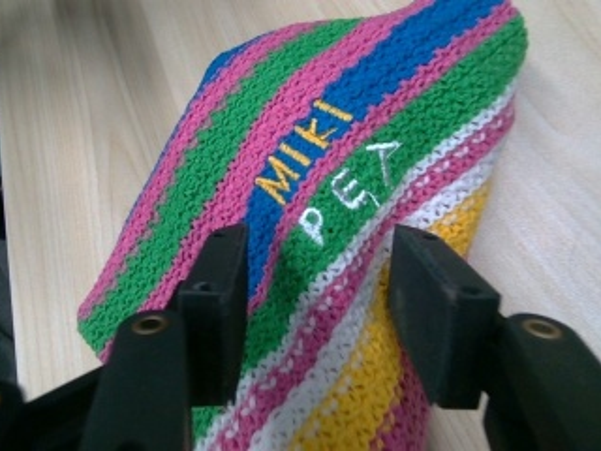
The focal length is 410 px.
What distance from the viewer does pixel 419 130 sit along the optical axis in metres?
0.102

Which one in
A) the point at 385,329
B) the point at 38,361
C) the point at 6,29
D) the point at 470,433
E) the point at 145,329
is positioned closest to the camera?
the point at 145,329

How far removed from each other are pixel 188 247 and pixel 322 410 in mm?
57

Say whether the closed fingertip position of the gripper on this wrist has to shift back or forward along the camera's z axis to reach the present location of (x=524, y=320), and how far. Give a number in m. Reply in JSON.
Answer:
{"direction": "back", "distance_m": 0.045}

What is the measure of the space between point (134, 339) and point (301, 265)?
5.9 cm

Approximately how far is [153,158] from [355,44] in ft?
0.351

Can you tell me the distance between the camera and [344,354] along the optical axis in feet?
0.349

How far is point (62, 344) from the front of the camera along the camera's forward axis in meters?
0.165

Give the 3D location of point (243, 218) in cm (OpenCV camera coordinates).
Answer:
(-1.7, -0.2, 11.7)

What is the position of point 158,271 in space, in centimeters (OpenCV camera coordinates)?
(-4.2, 1.4, 11.8)

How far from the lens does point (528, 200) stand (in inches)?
5.41

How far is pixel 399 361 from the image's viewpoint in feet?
0.311

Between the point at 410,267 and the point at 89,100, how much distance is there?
7.99 inches

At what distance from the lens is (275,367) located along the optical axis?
11.0cm

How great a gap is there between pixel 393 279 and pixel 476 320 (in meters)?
0.028

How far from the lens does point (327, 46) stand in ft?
0.438

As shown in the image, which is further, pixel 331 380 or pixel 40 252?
pixel 40 252

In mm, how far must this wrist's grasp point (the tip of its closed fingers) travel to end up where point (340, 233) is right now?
9

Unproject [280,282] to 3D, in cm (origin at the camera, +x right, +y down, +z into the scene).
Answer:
(-0.6, 1.6, 11.5)

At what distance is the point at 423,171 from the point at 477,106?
0.021m

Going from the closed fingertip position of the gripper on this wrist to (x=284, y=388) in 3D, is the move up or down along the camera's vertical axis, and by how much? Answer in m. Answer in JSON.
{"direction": "down", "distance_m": 0.037}

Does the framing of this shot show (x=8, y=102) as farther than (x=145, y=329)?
Yes

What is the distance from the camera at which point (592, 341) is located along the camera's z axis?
120 mm

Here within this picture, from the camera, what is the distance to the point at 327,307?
0.110m

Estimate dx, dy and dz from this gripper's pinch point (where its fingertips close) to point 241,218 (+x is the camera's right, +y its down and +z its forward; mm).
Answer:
(-20, -8, 4)

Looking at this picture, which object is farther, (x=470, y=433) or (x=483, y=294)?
(x=470, y=433)

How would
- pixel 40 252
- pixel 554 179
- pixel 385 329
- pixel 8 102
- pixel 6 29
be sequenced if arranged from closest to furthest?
pixel 385 329, pixel 554 179, pixel 40 252, pixel 8 102, pixel 6 29
